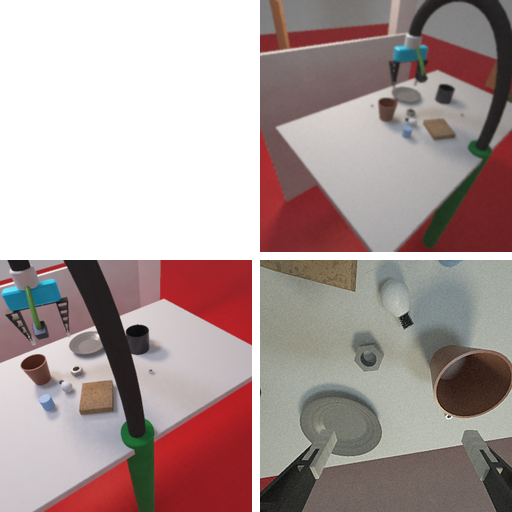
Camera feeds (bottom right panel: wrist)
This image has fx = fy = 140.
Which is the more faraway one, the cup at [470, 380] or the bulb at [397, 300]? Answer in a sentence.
In this photo, of the cup at [470, 380] and the bulb at [397, 300], the more distant one is the cup.

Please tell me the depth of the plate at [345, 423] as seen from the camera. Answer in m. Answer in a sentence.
Along the camera's viewing axis, the plate at [345, 423] is 0.29 m out.

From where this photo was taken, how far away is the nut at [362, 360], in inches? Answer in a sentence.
The nut at [362, 360] has a depth from the camera of 9 in.

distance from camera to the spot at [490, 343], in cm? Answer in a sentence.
The camera is separated from the spot at [490, 343] by 20 cm.

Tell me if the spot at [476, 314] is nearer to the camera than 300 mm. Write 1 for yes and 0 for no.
1

